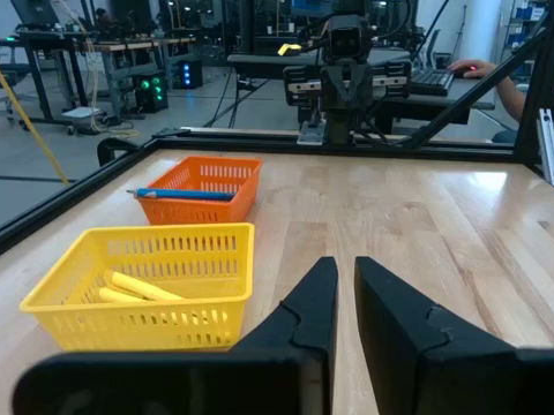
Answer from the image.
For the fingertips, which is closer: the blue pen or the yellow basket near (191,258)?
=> Closer one's the yellow basket.
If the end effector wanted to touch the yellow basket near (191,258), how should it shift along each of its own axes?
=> Move 12.8 cm to the left, 11.0 cm down and 22.4 cm forward.
